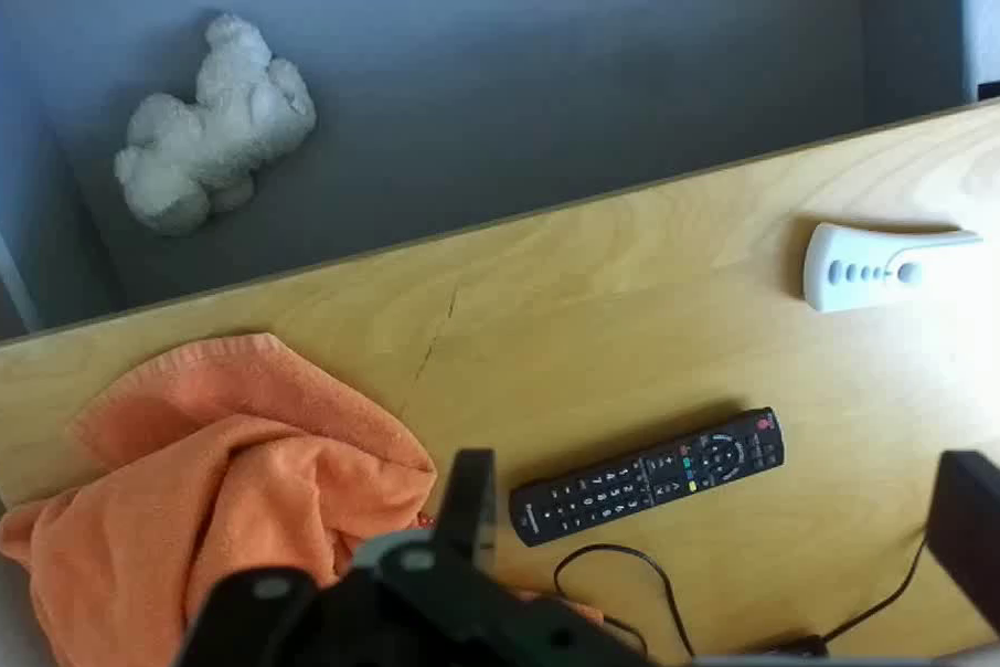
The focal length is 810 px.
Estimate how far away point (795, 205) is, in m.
0.56
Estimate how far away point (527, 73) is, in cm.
72.2
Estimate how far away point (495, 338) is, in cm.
57.2
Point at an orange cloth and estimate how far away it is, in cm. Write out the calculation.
Location: (231, 497)
Opposite edges: (42, 625), (349, 387)
Span in pixels = √((349 − 42)² + (625 − 387)²) = 388 px
Real span ≈ 25.6 cm
Distance from the camera = focal length × real span ÷ span in pixels = 810 × 25.6 ÷ 388 = 53.4 cm
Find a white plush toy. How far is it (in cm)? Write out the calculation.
Location: (214, 128)
Opposite edges: (132, 214), (278, 59)
Span in pixels = √((278 − 132)² + (214 − 59)²) = 213 px
Real span ≈ 17.4 cm
Distance from the camera = focal length × real span ÷ span in pixels = 810 × 17.4 ÷ 213 = 66.2 cm
